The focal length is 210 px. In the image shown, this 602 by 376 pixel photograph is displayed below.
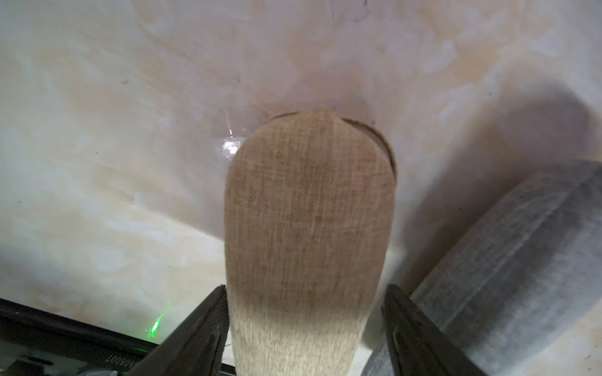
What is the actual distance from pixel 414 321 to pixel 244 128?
92mm

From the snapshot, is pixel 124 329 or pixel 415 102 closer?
pixel 415 102

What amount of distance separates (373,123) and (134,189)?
108mm

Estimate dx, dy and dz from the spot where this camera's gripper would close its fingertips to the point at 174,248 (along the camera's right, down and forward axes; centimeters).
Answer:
(-6.8, -1.8, 1.5)

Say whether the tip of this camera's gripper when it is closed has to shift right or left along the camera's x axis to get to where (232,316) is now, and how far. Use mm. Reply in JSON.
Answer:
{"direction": "left", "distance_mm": 29}

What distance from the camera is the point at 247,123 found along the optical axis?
83 mm

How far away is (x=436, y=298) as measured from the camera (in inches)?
3.44

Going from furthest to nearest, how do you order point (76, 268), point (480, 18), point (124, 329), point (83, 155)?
1. point (124, 329)
2. point (76, 268)
3. point (83, 155)
4. point (480, 18)

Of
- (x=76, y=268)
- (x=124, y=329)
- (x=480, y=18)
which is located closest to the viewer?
(x=480, y=18)

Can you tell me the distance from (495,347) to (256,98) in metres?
0.122

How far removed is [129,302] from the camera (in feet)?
0.425

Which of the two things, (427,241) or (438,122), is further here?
(427,241)

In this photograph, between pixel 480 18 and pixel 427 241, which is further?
pixel 427 241

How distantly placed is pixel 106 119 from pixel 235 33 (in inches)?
2.39

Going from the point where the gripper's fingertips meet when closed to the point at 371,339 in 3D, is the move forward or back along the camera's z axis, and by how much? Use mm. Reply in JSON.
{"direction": "forward", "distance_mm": 40}

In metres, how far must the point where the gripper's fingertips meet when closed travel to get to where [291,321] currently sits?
0.016

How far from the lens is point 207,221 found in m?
0.103

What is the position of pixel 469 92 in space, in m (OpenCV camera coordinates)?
(0.062, -0.031, 0.078)

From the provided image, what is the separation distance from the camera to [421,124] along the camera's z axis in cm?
8.3

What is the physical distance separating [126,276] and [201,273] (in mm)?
44

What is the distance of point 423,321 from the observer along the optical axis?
0.241 feet

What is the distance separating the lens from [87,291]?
125 mm

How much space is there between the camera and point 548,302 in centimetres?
6.8

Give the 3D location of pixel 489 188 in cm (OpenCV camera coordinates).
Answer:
(8.4, 0.3, 9.5)

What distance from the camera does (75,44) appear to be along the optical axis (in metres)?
0.072

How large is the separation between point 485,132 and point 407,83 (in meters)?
0.039

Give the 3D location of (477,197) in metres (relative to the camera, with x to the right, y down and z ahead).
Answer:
(0.081, 0.007, 0.097)
